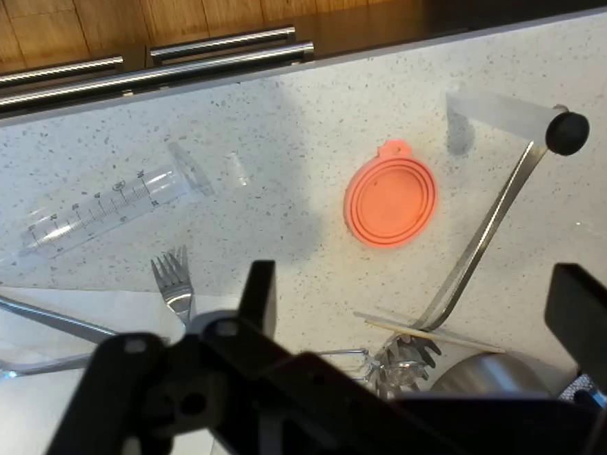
front-most of the steel carafe at [488, 373], the coral lid at [391, 198] = the coral lid
the spot at pixel [528, 158] depth estimate = 19.6 in
distance from the coral lid at [391, 198] to the metal pasta server at [488, 232] = 5.0 in
sensor-to-metal pasta server at [488, 232] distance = 20.7 in
